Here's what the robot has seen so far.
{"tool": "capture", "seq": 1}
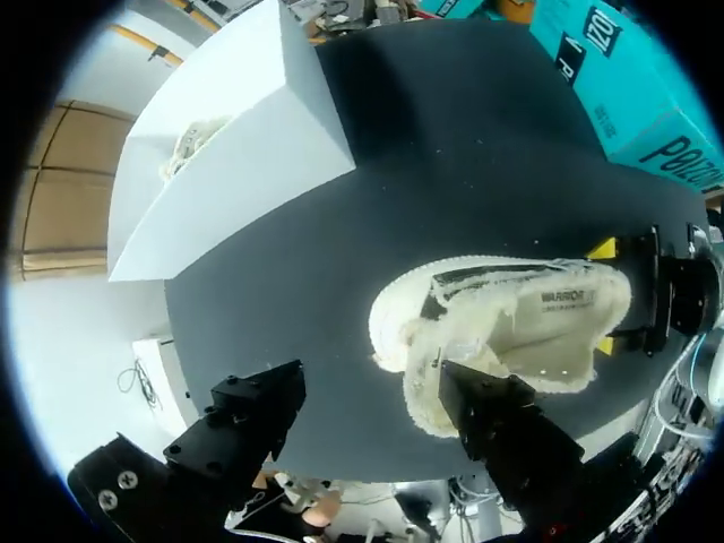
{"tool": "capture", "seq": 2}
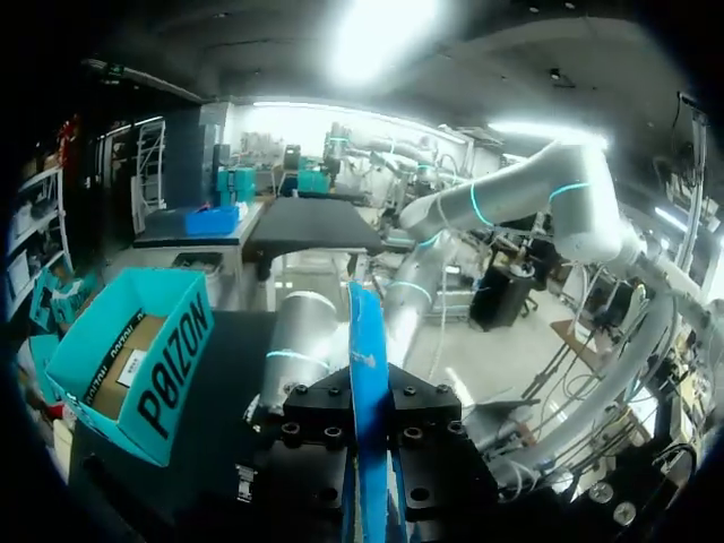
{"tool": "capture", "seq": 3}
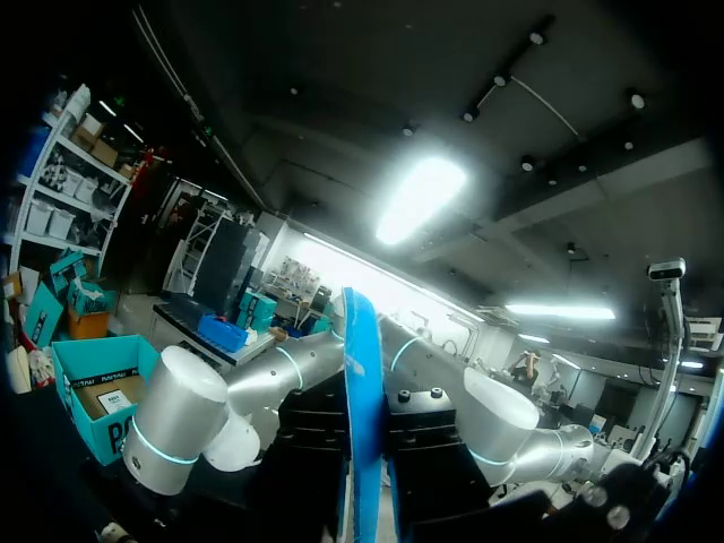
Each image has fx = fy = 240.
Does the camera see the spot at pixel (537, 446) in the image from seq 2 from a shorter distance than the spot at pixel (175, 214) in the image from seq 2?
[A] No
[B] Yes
[B]
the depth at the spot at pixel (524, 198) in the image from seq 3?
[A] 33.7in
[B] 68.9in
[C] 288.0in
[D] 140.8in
[B]
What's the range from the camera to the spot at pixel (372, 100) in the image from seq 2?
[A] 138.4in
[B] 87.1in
[A]
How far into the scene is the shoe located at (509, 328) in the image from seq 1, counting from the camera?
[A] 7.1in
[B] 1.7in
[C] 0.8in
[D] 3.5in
[A]
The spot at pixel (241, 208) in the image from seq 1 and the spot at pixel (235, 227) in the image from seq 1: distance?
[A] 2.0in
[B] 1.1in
[A]
